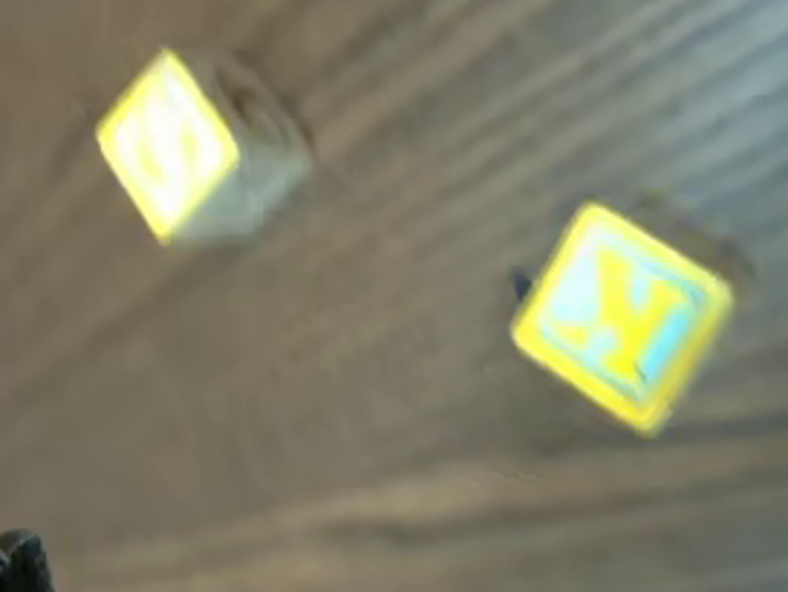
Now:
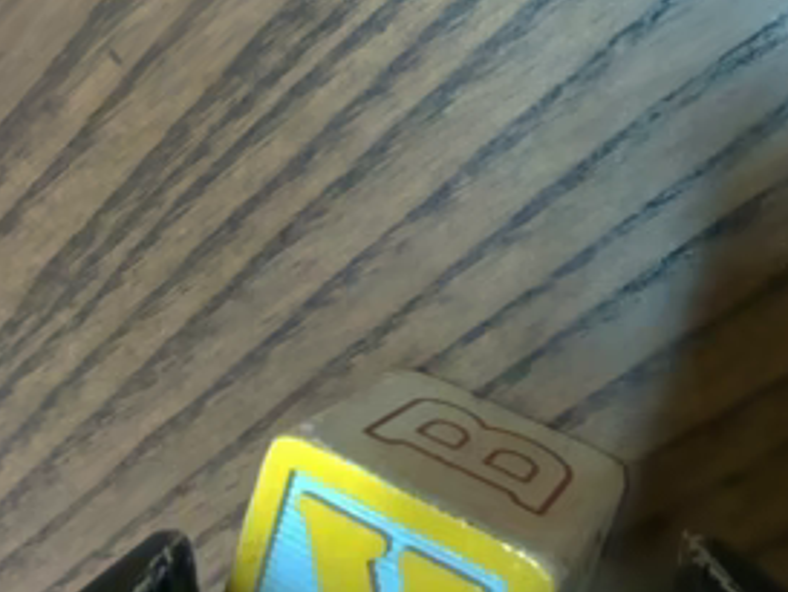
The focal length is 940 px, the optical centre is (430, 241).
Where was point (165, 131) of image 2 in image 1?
[498, 38]
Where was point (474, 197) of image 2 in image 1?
[697, 109]
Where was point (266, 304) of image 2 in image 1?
[547, 155]
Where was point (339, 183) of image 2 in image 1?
[610, 87]
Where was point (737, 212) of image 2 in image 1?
out of view
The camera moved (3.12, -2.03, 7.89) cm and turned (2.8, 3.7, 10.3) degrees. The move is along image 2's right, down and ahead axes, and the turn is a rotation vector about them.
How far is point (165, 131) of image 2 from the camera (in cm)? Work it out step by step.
In image 1: (498, 38)
Lens distortion: small
Without the rotation = (498, 38) rotated by (-2.8, -3.7, -10.3) degrees = (404, 82)
Disparity in x = 404 - 165 = 239 px
Pixels from centre = 404 - 430 = -26 px
Depth = (focal length * move right - pixels from centre * move ahead) / disparity = (940 * 3.12 - (-26) * 7.89) / 239 = (2932.8 - (-205.14)) / 239 = 3137.94 / 239 = 13.1 cm
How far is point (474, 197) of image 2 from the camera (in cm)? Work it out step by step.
In image 1: (697, 109)
Lens distortion: small
Without the rotation = (697, 109) rotated by (-2.8, -3.7, -10.3) degrees = (608, 118)
Disparity in x = 608 - 474 = 134 px
Pixels from centre = 608 - 430 = 178 px
Depth = (focal length * move right - pixels from centre * move ahead) / disparity = (940 * 3.12 - 178 * 7.89) / 134 = (2932.8 - 1404.42) / 134 = 1528.38 / 134 = 11.4 cm
